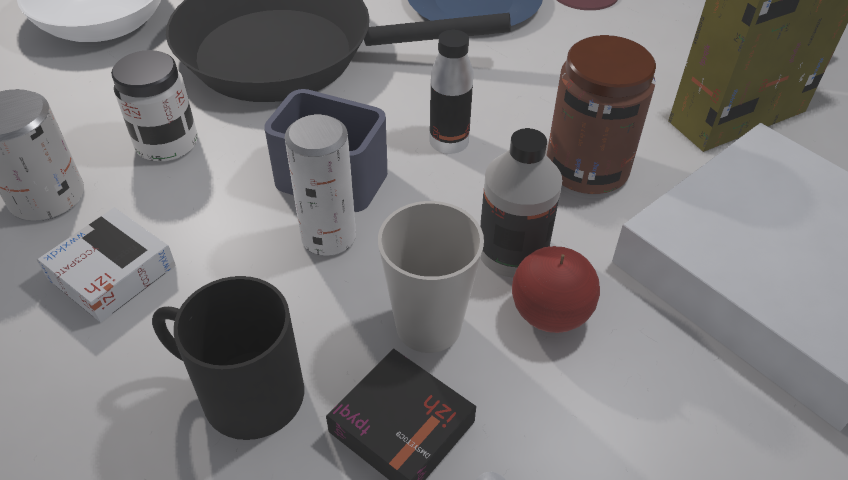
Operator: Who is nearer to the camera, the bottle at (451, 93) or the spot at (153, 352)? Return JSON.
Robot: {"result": "spot at (153, 352)"}
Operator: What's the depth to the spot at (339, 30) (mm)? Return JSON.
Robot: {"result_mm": 982}
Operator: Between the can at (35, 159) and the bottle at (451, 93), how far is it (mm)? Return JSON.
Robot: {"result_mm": 396}
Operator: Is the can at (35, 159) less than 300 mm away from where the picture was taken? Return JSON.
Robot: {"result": false}
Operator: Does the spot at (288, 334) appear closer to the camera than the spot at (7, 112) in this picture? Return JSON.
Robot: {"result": true}
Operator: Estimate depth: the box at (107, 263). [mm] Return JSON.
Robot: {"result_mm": 687}
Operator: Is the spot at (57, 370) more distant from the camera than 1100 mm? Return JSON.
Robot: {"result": false}
